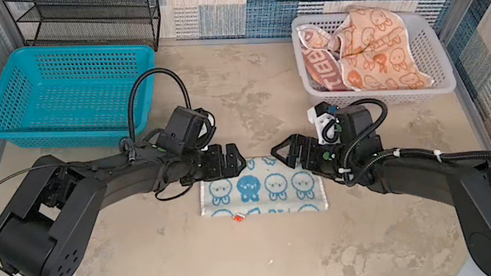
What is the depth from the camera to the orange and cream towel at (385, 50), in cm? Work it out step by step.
True span ~ 21.1 cm
Edge pixels: (385, 10), (385, 90)
Apparent span = 90 - 10 = 80 px
Focal length ~ 440 px
Depth = focal length * true span / apparent span = 440 * 21.1 / 80 = 116.0 cm
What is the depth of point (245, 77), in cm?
114.9
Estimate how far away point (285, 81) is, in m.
1.146
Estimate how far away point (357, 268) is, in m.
0.845
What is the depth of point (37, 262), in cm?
47.2
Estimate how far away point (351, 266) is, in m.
0.847
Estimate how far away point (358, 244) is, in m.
0.877
